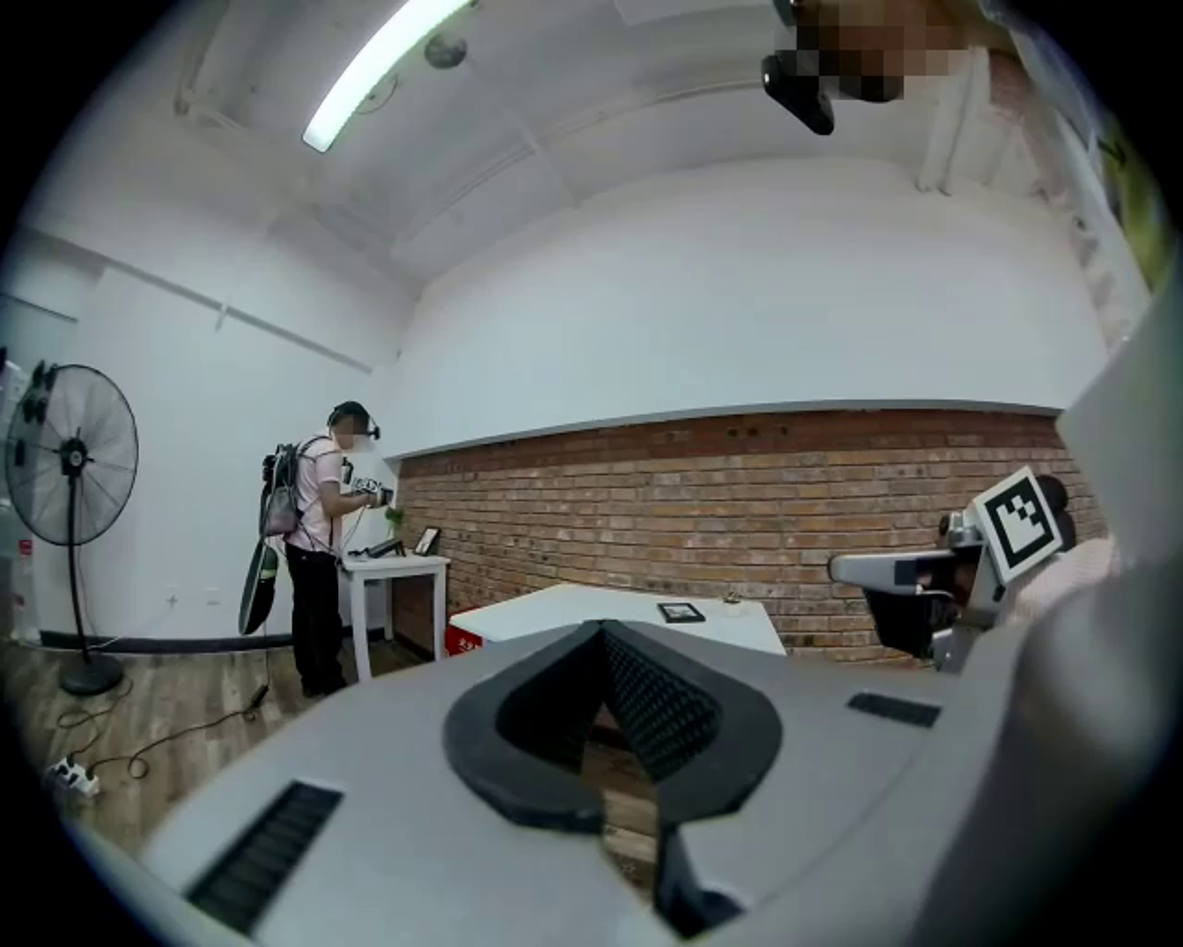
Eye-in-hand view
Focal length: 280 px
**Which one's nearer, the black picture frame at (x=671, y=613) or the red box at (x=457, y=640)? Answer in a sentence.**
It's the black picture frame.

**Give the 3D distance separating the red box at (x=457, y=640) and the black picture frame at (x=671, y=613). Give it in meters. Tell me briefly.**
Roughly 1.052 meters in a straight line.

